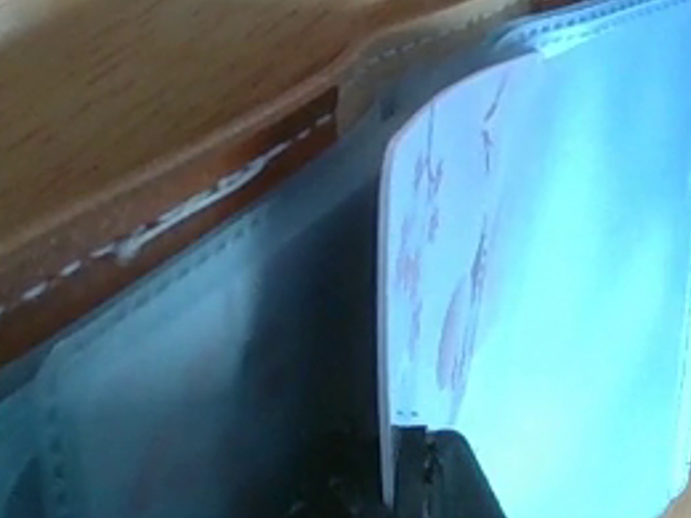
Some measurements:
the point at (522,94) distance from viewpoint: 130 millimetres
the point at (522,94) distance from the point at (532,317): 33 millimetres
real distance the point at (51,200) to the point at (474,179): 59 millimetres
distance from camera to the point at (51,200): 83 millimetres
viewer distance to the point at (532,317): 146 millimetres
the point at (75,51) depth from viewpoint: 79 millimetres
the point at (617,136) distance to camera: 146 millimetres
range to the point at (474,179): 127 millimetres
